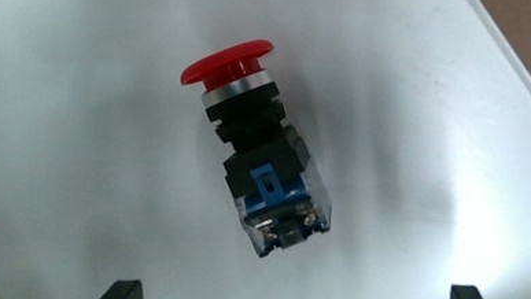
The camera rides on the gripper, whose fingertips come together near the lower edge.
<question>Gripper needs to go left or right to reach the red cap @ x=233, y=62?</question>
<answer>left</answer>
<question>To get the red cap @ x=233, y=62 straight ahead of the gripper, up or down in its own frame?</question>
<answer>up</answer>
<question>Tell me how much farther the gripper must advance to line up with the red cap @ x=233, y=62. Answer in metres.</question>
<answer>0.047 m</answer>
